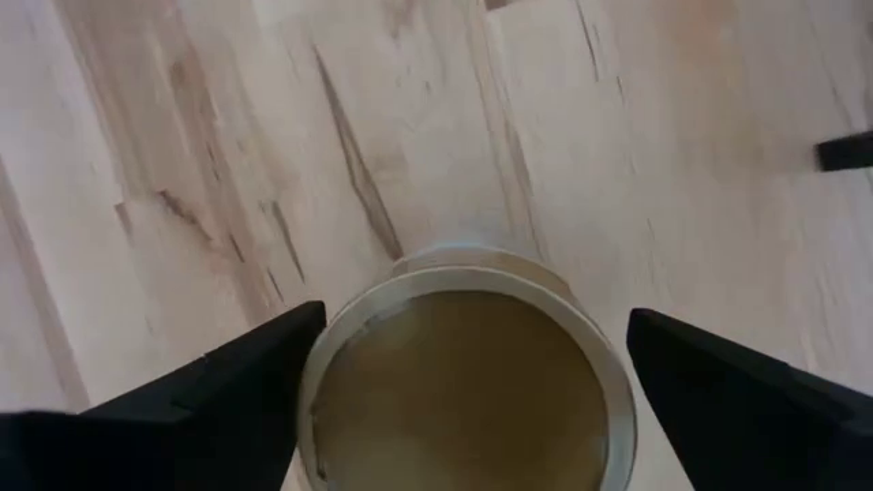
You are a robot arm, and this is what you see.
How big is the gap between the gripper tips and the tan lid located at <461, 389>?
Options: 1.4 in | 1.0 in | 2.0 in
1.4 in
